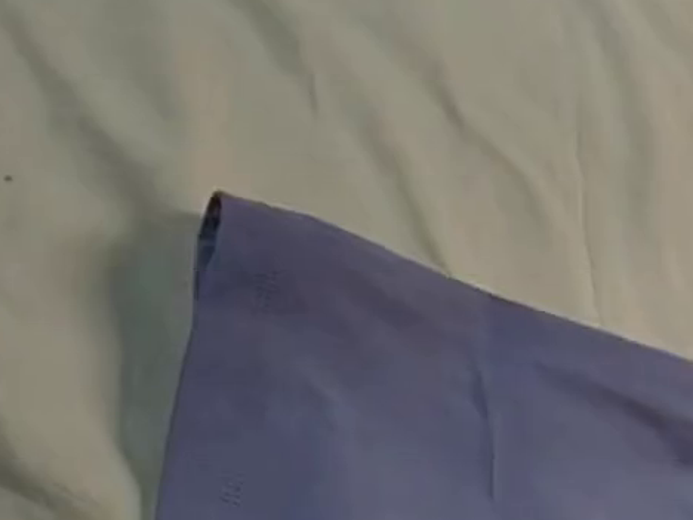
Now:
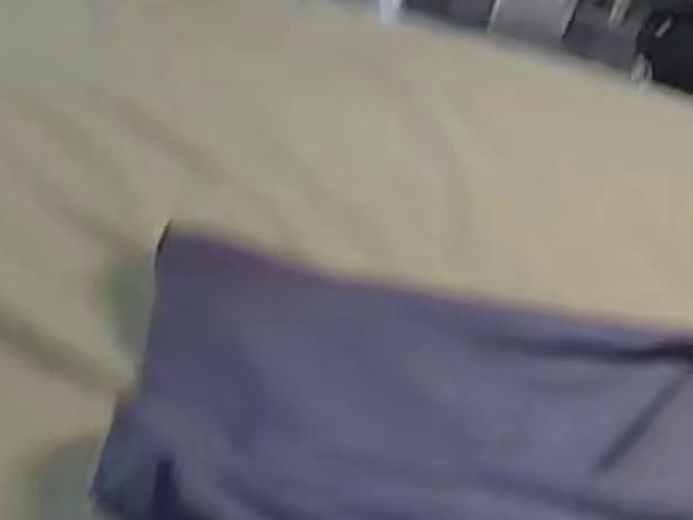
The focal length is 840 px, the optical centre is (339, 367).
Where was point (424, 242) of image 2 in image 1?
[592, 221]
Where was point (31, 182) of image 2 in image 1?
[13, 51]
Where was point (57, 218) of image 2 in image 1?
[42, 131]
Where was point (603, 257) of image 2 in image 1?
out of view
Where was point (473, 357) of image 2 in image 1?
[651, 476]
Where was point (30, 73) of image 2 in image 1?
out of view
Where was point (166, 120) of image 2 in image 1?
out of view
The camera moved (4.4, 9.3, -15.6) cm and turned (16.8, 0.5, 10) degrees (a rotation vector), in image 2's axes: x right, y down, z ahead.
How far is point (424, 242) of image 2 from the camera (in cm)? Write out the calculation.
Same point in image 1: (592, 221)
Lens distortion: too large to triangulate
Estimated depth ≈ 47.7 cm
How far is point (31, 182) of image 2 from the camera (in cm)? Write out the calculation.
Same point in image 1: (13, 51)
Lens distortion: too large to triangulate
Estimated depth ≈ 42.9 cm
